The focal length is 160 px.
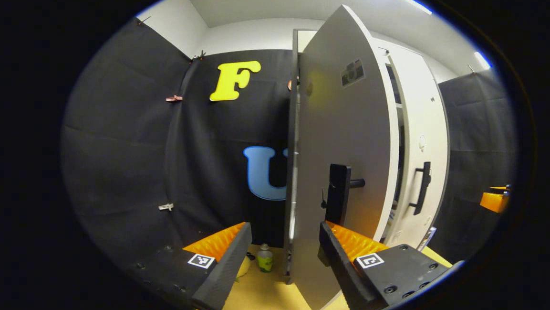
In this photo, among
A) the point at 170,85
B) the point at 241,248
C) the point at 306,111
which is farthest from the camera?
the point at 170,85

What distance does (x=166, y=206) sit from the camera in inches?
27.54

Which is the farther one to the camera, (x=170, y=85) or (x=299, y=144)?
(x=170, y=85)

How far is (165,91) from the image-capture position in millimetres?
703

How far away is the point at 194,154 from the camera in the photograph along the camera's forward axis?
0.816m

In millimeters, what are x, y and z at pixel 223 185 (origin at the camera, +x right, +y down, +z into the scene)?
(-298, 198, 820)

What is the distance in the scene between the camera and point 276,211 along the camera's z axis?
82.9 cm

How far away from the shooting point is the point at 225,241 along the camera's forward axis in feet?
0.325

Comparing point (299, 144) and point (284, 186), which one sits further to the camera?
point (284, 186)

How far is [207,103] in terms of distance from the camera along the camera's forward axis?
835mm

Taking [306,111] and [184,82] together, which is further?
[184,82]

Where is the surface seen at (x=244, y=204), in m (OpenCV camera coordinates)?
(-0.178, 0.320, 0.824)

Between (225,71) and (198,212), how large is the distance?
3.365 ft

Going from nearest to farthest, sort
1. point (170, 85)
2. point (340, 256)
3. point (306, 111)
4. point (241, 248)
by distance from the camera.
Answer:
point (340, 256), point (241, 248), point (306, 111), point (170, 85)

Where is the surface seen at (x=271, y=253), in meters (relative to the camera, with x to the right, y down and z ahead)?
(-0.024, 0.506, 0.558)

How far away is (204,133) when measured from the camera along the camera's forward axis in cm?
82.8

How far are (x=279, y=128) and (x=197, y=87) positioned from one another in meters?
0.659

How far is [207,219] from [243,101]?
2.717 ft

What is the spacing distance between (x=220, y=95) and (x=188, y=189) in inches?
26.63

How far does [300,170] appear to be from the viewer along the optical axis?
0.346 metres

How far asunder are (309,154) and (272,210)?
2.113 feet

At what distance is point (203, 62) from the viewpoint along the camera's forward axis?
33.11 inches

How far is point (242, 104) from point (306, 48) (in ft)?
1.883
